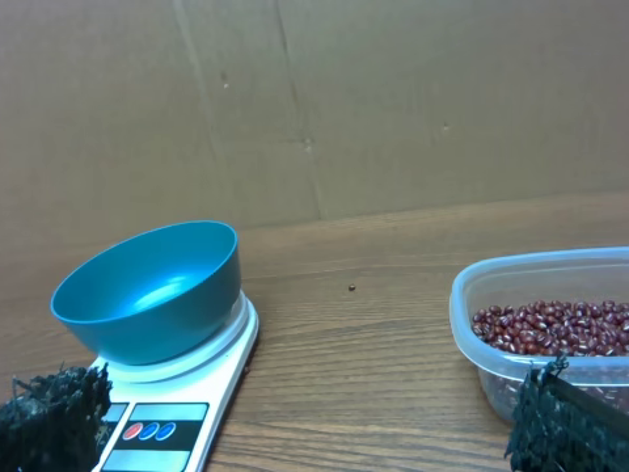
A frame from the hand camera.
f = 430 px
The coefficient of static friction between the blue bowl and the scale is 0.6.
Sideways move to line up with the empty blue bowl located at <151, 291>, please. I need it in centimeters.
left: 17.5
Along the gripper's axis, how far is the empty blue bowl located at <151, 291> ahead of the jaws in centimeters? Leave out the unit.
31.0
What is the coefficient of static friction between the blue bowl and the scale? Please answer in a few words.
It is 0.6.
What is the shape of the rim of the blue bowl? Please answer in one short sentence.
The rim of the blue bowl is round.
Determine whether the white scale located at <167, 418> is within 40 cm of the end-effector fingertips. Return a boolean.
True
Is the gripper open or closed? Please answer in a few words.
The gripper is open.
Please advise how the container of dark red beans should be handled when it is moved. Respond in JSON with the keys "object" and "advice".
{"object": "container of dark red beans", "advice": "Grip it securely, keep it level and move it slowly, as it has an open top and its contents could spill."}
